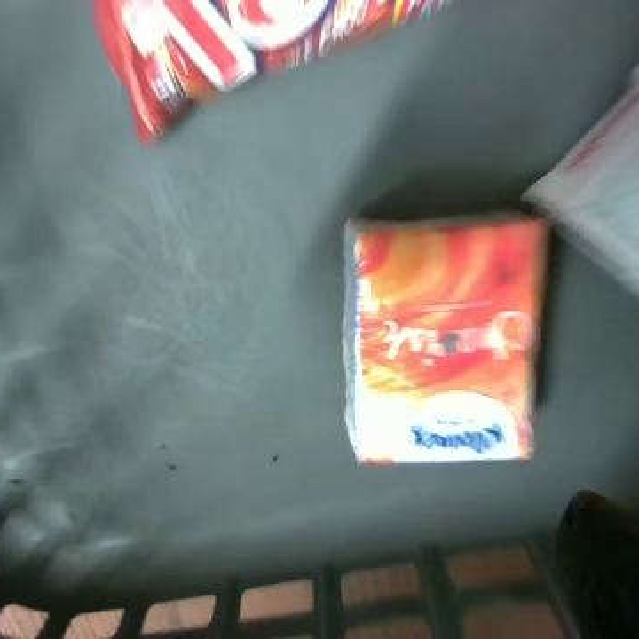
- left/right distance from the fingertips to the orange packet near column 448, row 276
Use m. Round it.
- Right: 0.05 m
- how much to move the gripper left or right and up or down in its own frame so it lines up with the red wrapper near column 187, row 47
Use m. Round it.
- Left: 0.02 m; up: 0.07 m
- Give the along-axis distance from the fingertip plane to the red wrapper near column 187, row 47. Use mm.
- 106 mm
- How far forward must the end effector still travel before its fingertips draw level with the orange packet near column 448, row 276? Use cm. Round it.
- 9 cm
